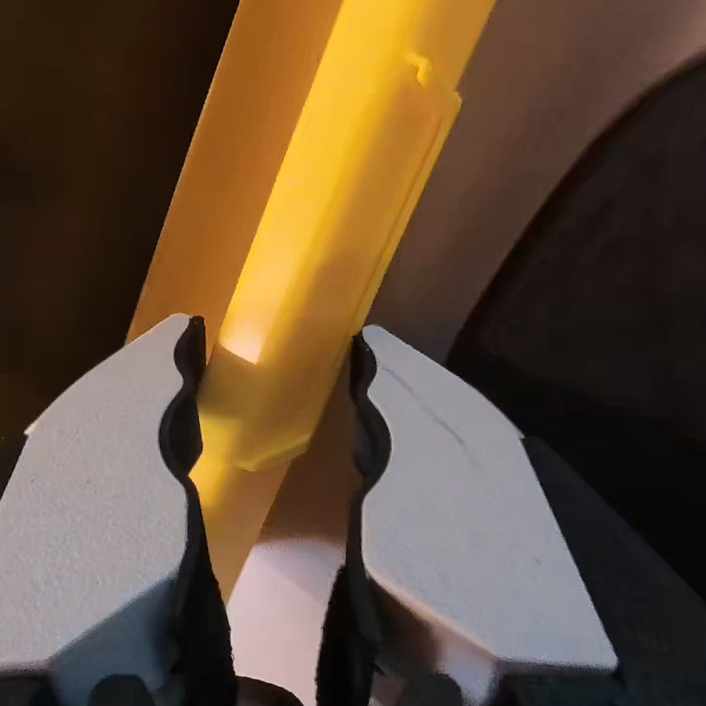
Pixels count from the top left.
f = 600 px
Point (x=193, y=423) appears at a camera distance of 0.101 metres.
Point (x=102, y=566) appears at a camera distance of 0.068 metres.
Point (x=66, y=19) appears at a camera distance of 0.122 metres.
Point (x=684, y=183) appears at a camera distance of 0.111 metres.
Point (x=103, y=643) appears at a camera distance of 0.060 metres.
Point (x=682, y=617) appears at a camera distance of 0.071 metres.
